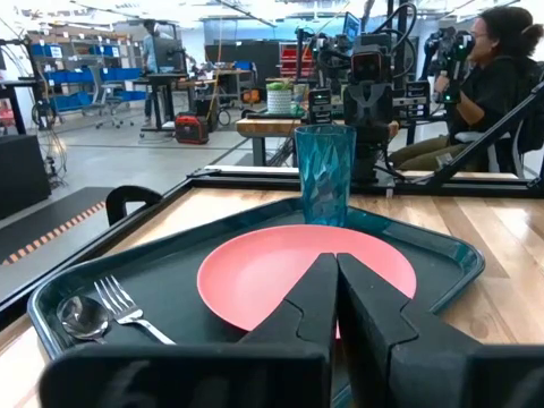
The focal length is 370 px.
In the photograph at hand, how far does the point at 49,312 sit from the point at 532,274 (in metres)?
0.54

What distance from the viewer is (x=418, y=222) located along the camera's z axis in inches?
22.91

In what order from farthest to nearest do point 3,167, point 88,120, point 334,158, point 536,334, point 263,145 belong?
point 88,120 > point 3,167 > point 263,145 > point 334,158 > point 536,334

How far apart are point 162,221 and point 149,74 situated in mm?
5160

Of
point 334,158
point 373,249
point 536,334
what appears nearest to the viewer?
point 536,334

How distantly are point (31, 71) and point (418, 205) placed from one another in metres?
4.62

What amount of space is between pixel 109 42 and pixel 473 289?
6.04 meters

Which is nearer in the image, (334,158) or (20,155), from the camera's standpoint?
(334,158)

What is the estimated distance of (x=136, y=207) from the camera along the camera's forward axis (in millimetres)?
683

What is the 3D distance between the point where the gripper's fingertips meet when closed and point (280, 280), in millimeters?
338

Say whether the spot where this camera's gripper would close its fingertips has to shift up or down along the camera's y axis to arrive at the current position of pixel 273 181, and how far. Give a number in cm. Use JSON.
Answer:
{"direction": "up", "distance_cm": 6.6}

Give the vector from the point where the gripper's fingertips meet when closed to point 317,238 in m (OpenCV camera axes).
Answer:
(0.045, 0.029, 0.405)

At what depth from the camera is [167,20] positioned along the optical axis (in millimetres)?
5181

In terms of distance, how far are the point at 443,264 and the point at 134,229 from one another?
465 mm

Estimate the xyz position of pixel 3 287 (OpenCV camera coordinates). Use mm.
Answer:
(-1364, 428, 1990)

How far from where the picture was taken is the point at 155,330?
0.36 meters

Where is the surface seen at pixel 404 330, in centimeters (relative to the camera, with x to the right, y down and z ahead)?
(2.2, 2.1, 6.0)

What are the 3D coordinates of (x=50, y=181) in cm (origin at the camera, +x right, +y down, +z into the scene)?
(-206.4, -20.6, 362.0)

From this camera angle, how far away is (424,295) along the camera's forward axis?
15.62 inches

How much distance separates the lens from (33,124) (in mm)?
3995

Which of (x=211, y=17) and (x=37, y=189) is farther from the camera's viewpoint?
(x=211, y=17)

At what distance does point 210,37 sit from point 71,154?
2376 millimetres

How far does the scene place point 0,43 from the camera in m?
3.62

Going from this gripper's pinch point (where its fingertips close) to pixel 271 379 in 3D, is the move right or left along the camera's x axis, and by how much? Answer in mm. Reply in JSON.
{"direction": "left", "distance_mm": 20}

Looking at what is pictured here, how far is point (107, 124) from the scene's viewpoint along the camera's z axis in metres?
6.20

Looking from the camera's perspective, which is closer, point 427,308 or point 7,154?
point 427,308

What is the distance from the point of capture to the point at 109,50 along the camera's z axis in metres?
5.39
